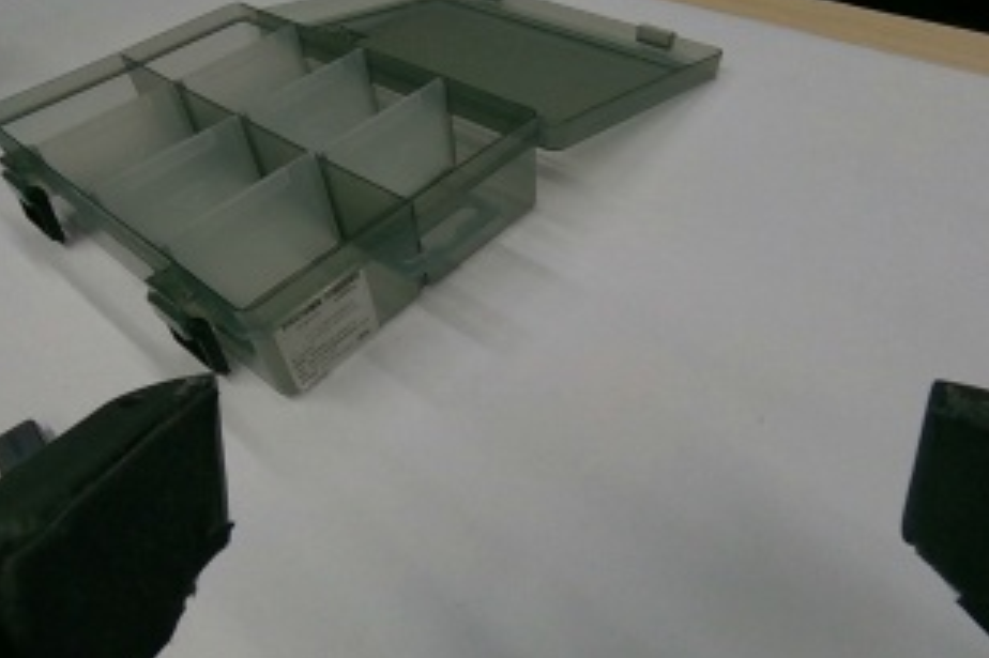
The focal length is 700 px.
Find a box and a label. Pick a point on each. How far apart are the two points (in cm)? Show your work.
Box: pixel (287, 152), depth ~ 25.9 cm
Label: pixel (325, 329), depth ~ 21.8 cm
Gap across the image ~ 7.1 cm
Depth gap = 25.9 - 21.8 = 4.1 cm
Distance = sqrt(gap across the image**2 + depth gap**2) = sqrt(7.1**2 + 4.1**2) = 8.2 cm
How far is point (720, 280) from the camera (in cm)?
24.6
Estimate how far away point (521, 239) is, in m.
0.270
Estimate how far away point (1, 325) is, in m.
0.261
